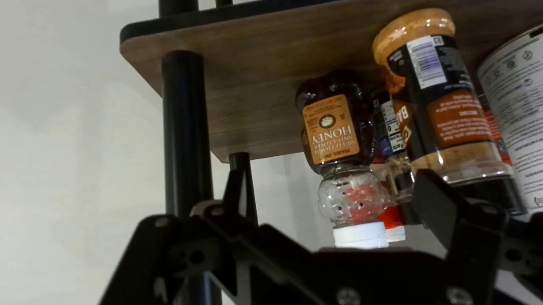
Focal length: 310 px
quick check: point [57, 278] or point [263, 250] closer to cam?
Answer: Point [263, 250] is in front.
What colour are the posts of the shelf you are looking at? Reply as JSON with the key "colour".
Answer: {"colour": "black"}
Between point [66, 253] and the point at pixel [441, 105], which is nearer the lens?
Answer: The point at pixel [441, 105] is closer.
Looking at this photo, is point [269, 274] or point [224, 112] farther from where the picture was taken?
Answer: Point [224, 112] is further away.
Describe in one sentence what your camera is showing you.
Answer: The upside-down view shows a honey bottle and other jars and containers on a dark wooden shelf with black posts, with the dark parts of a gripper along the bottom edge.
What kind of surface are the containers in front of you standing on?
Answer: They are standing on a dark brown, wood-look shelf.
